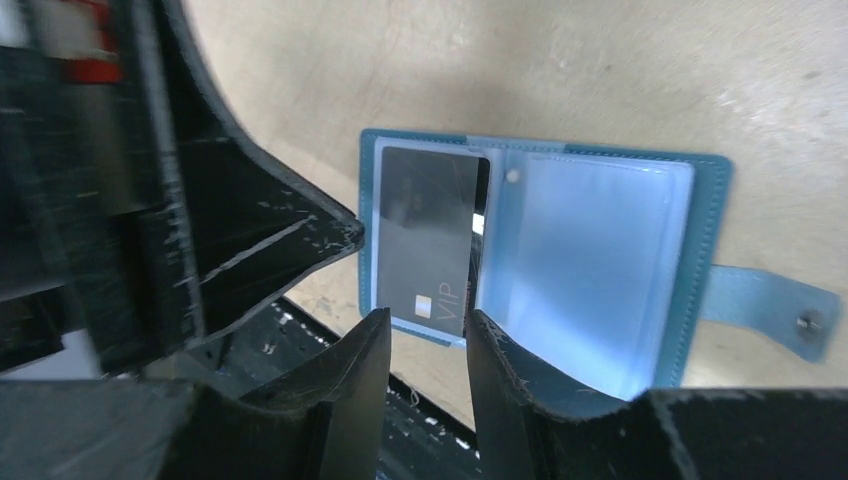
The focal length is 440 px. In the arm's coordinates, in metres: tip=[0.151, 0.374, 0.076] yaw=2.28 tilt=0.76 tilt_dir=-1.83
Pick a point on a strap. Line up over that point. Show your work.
Strap: pixel (758, 300)
Spot straight below the gripper: (487, 281)
Error right in the image ≈ 0.103 m
Error up in the image ≈ 0.004 m
Image right, in the arm's axes = (cos(yaw), sin(yaw)) = (cos(2.28), sin(2.28)) = (-0.651, 0.759)
Image up, in the arm's axes = (-sin(yaw), cos(yaw)) = (-0.759, -0.651)
Move = error right × image right + error up × image up = 0.103 × (-0.651, 0.759) + 0.004 × (-0.759, -0.651) = (-0.070, 0.076) m
New position = tip + move = (0.151, 0.374) + (-0.070, 0.076) = (0.081, 0.450) m
Length of the move = √((-0.070)² + 0.076²) = 0.103 m
Lined up to begin with (within 0.02 m)? 0.103 ≥ 0.02, so no
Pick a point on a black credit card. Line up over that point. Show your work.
Black credit card: pixel (434, 184)
Spot straight below the gripper: (487, 281)
Error right in the image ≈ -0.025 m
Error up in the image ≈ 0.043 m
Image right, in the arm's axes = (cos(yaw), sin(yaw)) = (cos(2.28), sin(2.28)) = (-0.651, 0.759)
Image up, in the arm's axes = (-sin(yaw), cos(yaw)) = (-0.759, -0.651)
Move = error right × image right + error up × image up = -0.025 × (-0.651, 0.759) + 0.043 × (-0.759, -0.651) = (-0.016, -0.047) m
New position = tip + move = (0.151, 0.374) + (-0.016, -0.047) = (0.135, 0.327) m
Length of the move = √((-0.016)² + (-0.047)²) = 0.050 m
Lined up to begin with (within 0.02 m)? 0.050 ≥ 0.02, so no
